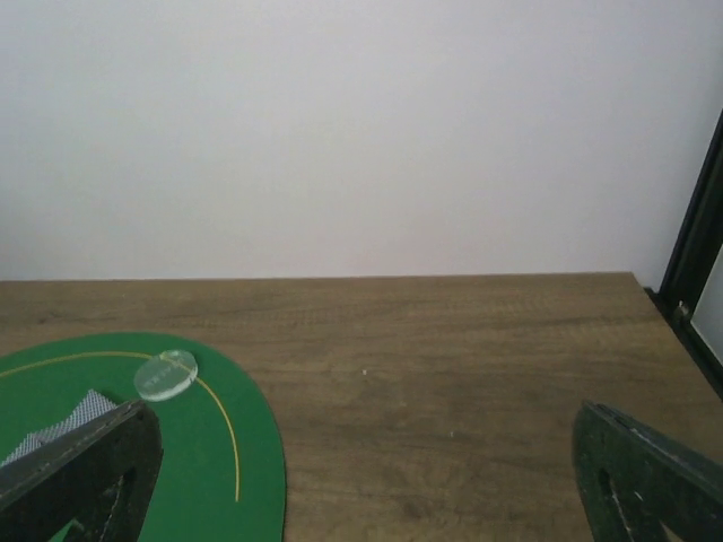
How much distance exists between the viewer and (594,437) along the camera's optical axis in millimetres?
85

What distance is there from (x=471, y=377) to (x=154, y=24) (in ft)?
1.528

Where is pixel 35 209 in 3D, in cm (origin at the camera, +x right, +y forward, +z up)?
(-43.5, 58.6, 8.3)

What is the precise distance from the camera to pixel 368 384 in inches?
16.33

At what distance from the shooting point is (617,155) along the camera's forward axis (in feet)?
1.469

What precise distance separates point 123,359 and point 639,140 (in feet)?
1.919

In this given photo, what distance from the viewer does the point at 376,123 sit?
0.464m

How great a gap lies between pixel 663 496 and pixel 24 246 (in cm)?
77.1

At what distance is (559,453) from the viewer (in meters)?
0.334

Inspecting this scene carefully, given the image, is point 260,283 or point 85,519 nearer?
point 85,519

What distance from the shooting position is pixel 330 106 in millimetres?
460

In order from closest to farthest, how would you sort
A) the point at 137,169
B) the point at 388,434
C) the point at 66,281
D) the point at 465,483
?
the point at 465,483 → the point at 388,434 → the point at 137,169 → the point at 66,281

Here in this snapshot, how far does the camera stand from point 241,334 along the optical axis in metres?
0.497

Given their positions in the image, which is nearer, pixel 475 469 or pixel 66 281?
pixel 475 469

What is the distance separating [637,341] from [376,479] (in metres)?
0.287

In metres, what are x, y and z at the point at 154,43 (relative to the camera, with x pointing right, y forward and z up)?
(-0.210, 0.447, 0.233)

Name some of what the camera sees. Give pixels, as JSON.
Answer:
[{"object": "clear disc", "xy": [167, 374]}]

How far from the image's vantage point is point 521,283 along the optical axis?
524mm
